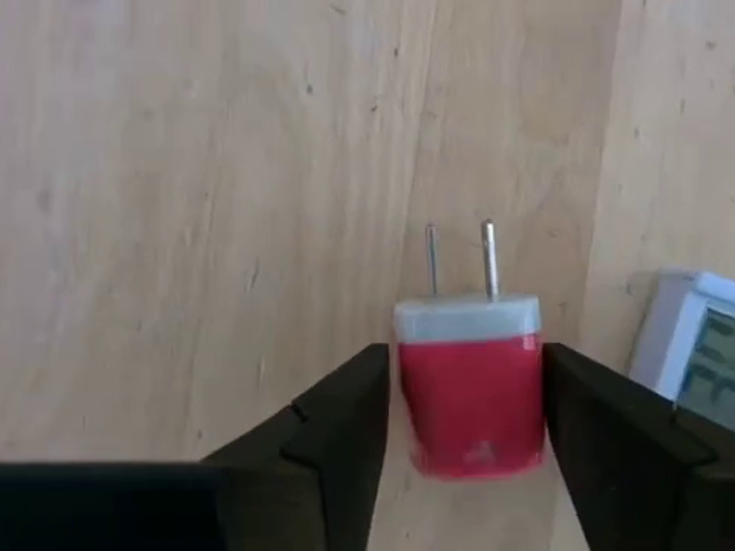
Query: camera to the red plug adapter at (470,387) distance pls
Roughly is fine.
Result: Around 9 cm.
Query: How far away does the surface at (138,101) sit from the point where this was shot? Roughly is fine.
Result: It's 12 cm away.
Query: Between the surface at (699,435) and the red plug adapter at (470,387), how far is it? Roughly is fine.
Result: The distance is about 4 cm.
Query: How much distance separates the camera from the surface at (691,216)? Roughly is fine.
Result: 12 cm or so.
Query: Quick check: how far is the surface at (147,57) from the surface at (544,345)? Roughly is fine.
Result: My estimate is 11 cm.
Query: What's the distance between the surface at (507,48) and the surface at (138,101)? Roughly is fine.
Result: 9 cm or so.
